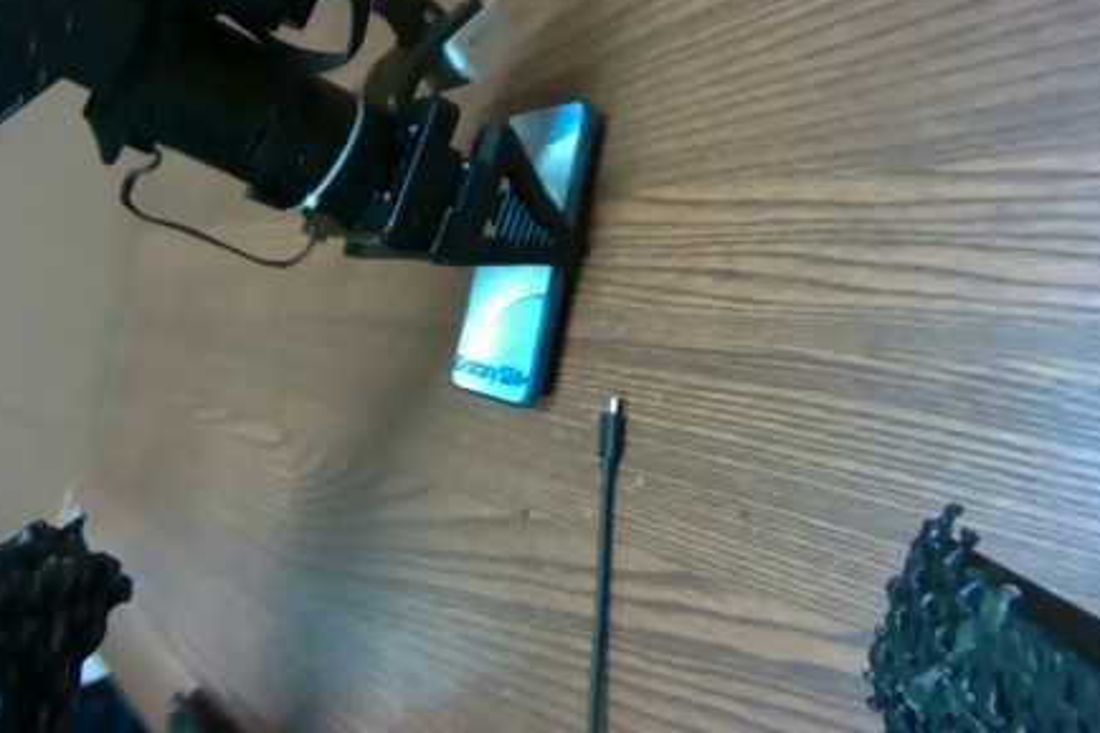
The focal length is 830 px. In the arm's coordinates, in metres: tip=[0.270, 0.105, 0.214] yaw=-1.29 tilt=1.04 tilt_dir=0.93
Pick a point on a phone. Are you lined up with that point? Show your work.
Phone: at (510, 348)
Going straight down, the gripper lands at: (1043, 562)
Offset right in the image ≈ -0.211 m
Offset up in the image ≈ 0.098 m
Image right, in the arm's axes = (cos(yaw), sin(yaw)) = (cos(-1.29), sin(-1.29)) = (0.277, -0.961)
Image up, in the arm's axes = (-sin(yaw), cos(yaw)) = (0.961, 0.277)
Move = offset right * image right + offset up * image up = -0.211 * (0.277, -0.961) + 0.098 * (0.961, 0.277) = (0.036, 0.230) m
Target = tip + move = (0.270, 0.105) + (0.036, 0.230) = (0.306, 0.335) m
Distance to move = sqrt(0.036^2 + 0.230^2) = 0.233 m
Lined up (within 0.02 m)? 0.233 >= 0.02, so no
